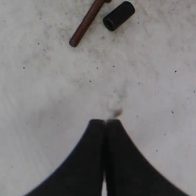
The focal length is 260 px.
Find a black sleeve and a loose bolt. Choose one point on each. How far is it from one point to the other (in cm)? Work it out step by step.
Black sleeve: at (119, 15), depth ≈ 27.8 cm
Loose bolt: at (89, 14), depth ≈ 27.5 cm
Gap across the image ≈ 3.1 cm
Depth gap = 27.8 − 27.5 = 0.3 cm
Straight-line distance = √(gap across the image² + depth gap²) = √(3.1² + 0.3²) = 3.1 cm
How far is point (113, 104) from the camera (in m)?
0.269
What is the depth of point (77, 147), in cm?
8.9
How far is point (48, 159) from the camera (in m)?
0.240
